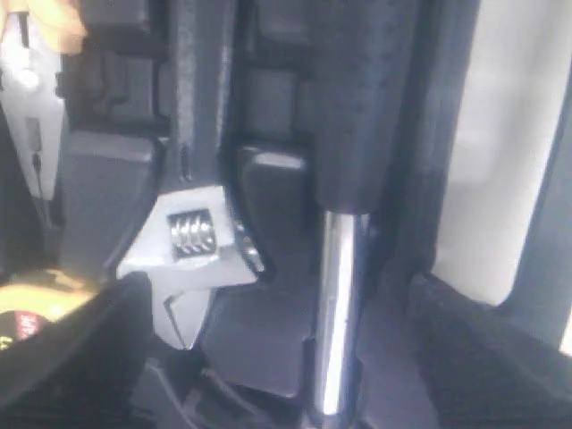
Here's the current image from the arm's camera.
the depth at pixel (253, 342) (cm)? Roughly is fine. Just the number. 14
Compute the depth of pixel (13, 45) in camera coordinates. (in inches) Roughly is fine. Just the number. 5
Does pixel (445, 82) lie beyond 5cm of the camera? yes
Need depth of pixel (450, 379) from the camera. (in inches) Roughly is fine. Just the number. 4
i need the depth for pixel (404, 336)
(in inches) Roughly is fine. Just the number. 5
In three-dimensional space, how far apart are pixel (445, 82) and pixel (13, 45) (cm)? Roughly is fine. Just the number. 13
